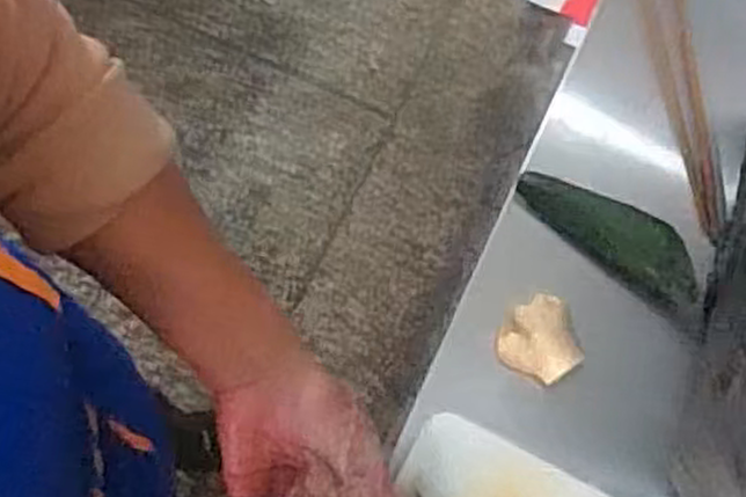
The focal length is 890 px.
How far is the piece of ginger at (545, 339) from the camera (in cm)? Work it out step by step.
Edge pixels: (542, 292), (542, 386)
Physical span ~ 5.4 cm
Apparent span = 386 - 292 = 94 px
Depth = focal length * physical span / apparent span = 890 * 5.4 / 94 = 51.1 cm
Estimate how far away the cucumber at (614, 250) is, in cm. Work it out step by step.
Edge pixels: (519, 174), (701, 305)
Physical span ~ 13.7 cm
Apparent span = sqrt((701 - 519)**2 + (305 - 174)**2) = 224 px
Depth = focal length * physical span / apparent span = 890 * 13.7 / 224 = 54.4 cm
